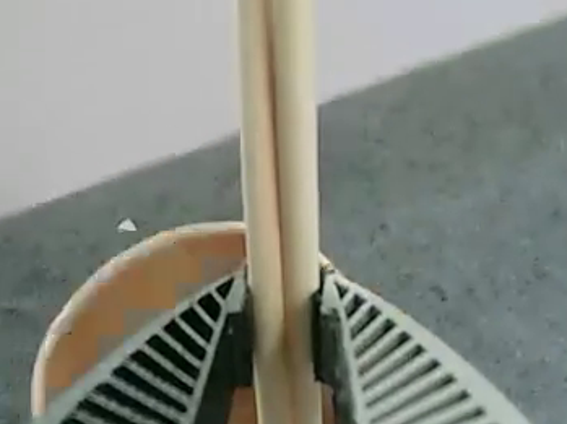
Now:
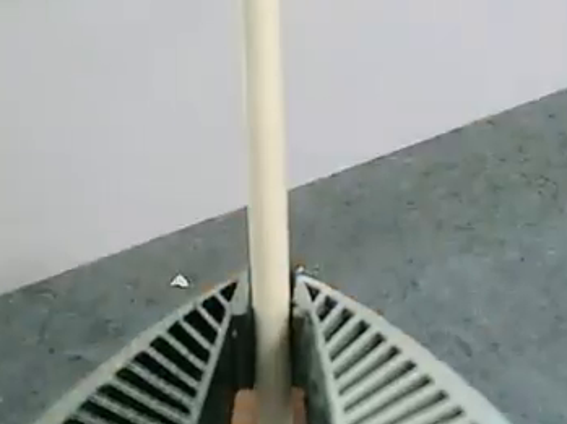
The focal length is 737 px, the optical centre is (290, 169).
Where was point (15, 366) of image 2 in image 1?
out of view
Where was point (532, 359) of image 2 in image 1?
[510, 303]
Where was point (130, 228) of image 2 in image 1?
[77, 171]
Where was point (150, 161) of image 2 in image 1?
[95, 97]
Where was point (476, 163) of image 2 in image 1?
[452, 97]
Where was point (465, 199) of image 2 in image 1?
[440, 135]
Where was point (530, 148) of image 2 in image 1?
[510, 81]
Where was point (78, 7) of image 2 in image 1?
out of view
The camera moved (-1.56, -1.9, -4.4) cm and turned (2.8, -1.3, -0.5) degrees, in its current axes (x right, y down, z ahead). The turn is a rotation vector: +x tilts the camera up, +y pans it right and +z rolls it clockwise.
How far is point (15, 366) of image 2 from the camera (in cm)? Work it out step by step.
In image 1: out of view, so can't triangulate
Estimated depth ≈ 46.6 cm
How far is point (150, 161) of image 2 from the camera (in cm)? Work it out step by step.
In image 1: (95, 97)
Lens distortion: small
Corrected for the turn = (95, 97) rotated by (-2.8, 1.3, 0.5) degrees = (114, 132)
Disparity in x = 114 − 150 = -36 px
Pixels from centre = 114 − 290 = -176 px
Depth = (focal length × move right − pixels from centre × move ahead) / disparity = (737 × (-1.56) − (-176) × (-4.4)) / (-36) = (-1149.72 − 774.4) / (-36) = -1924.12 / (-36) = 53.4 cm
